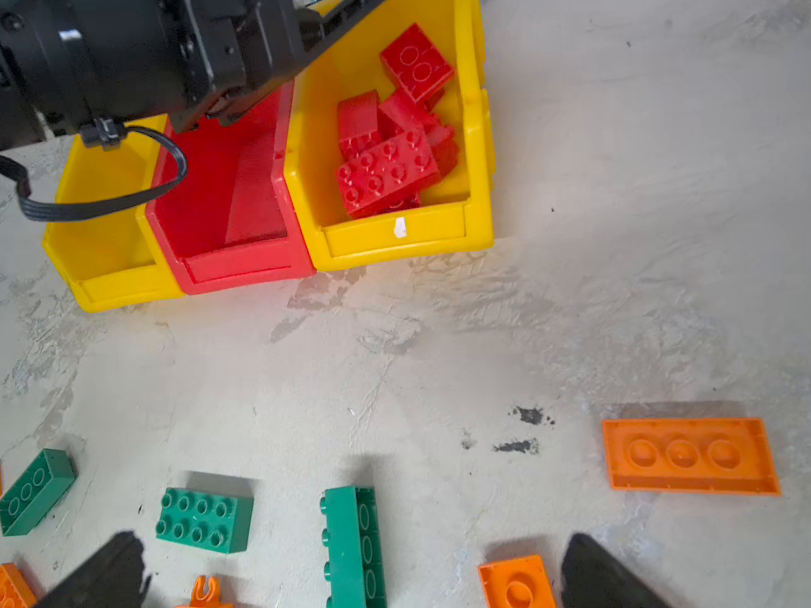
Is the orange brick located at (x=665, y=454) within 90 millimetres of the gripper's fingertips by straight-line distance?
Nope
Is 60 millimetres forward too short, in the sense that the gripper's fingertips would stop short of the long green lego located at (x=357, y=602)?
Yep
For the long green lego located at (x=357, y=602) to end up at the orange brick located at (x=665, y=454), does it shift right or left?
Right
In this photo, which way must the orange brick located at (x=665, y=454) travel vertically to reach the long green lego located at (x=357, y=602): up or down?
Down
